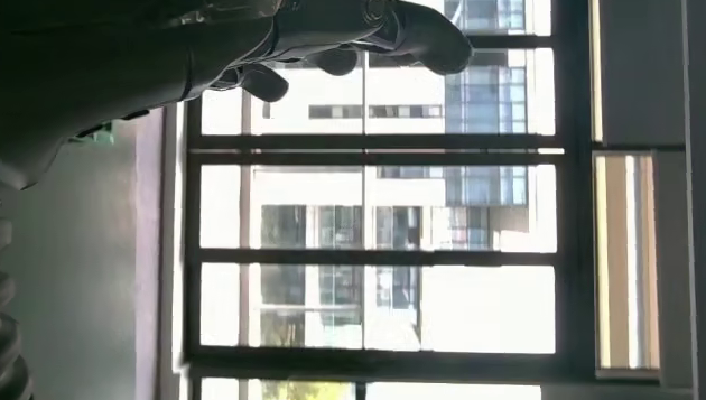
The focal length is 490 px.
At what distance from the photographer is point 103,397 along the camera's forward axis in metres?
0.71

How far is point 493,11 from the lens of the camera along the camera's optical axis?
2.84m

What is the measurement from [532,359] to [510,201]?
887 millimetres

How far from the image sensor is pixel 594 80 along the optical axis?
2.70 metres

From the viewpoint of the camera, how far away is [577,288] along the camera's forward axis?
8.884ft

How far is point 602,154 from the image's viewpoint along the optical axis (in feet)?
8.85

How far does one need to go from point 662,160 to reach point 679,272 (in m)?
0.59

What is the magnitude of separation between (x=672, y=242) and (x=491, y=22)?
5.075 ft

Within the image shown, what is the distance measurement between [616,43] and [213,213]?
2.50 m

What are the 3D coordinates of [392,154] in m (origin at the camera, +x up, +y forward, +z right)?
(0.274, 2.900, 0.233)

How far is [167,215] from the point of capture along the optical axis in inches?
109.71

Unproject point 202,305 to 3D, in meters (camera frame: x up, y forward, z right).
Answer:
(-0.653, 2.975, -0.936)

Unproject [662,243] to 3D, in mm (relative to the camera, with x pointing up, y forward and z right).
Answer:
(-229, 2586, 1619)

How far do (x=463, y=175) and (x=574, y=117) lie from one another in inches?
26.88

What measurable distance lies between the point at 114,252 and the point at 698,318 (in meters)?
2.61

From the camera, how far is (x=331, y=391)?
279.2 centimetres

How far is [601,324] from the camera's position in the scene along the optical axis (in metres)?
2.71

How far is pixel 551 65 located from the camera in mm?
2809
